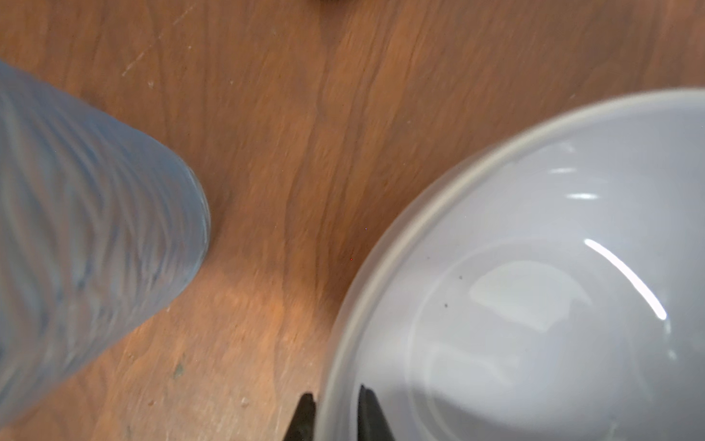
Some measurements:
Question: Between the lilac bowl at (584, 295) and the ribbed bluish tumbler at (10, 246), which is at greater depth?
Answer: The lilac bowl lies farther out.

Question: How far away from the viewer does the point at (322, 330) sit?
Answer: It's 131 millimetres away.

Question: What's the depth of the point at (501, 119) in this frame?
Answer: I'd say 133 millimetres.

Question: Estimate, in the real 3D scene, the distance from the lilac bowl at (584, 295) to the ribbed bluish tumbler at (10, 246).
Answer: That's roughly 154 millimetres.

